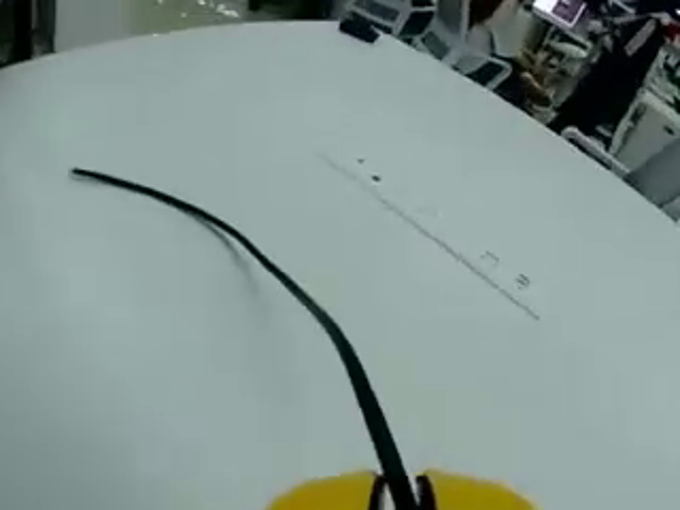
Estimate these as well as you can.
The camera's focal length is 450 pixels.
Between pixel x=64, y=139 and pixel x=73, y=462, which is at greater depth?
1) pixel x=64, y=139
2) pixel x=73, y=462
1)
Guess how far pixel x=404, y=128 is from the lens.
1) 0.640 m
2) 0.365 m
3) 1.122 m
1)
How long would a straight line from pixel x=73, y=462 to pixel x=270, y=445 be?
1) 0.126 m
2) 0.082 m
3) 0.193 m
1)
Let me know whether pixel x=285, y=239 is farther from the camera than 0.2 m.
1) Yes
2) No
1)
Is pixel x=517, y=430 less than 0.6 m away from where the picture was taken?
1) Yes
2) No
1)
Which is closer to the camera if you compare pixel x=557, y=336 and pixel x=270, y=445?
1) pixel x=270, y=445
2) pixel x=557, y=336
1)
